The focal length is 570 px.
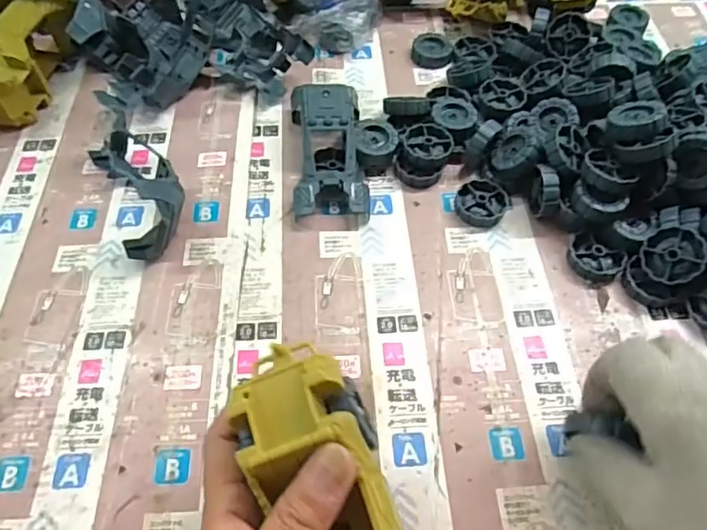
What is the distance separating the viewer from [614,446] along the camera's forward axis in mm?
296

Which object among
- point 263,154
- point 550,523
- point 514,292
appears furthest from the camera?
point 263,154

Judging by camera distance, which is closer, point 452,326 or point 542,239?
point 452,326

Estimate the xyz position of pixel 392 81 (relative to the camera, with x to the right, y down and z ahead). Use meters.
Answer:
(0.036, -0.171, 0.530)

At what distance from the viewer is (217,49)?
544mm

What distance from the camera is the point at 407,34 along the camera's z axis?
1.858 ft

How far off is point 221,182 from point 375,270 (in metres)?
0.147

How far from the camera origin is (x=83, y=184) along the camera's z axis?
18.13 inches

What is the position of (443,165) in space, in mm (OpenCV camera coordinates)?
(73, -81, 461)

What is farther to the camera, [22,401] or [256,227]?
[256,227]

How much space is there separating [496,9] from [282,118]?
0.233 meters

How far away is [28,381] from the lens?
0.369 m

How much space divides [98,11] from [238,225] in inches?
9.57

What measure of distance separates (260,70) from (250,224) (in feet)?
0.565

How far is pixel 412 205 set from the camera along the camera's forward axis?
17.65 inches

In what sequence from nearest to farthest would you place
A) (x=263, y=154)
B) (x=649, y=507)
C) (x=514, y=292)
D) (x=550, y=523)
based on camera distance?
(x=649, y=507), (x=550, y=523), (x=514, y=292), (x=263, y=154)

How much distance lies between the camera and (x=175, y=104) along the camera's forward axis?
50.9 cm

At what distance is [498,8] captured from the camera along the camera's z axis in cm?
54.1

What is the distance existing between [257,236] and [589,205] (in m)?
0.242

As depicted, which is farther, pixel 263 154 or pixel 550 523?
pixel 263 154

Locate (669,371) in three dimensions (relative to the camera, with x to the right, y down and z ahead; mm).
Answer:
(154, 52, 276)

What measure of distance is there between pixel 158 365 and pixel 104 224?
13.4 centimetres

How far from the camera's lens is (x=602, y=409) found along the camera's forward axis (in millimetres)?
315
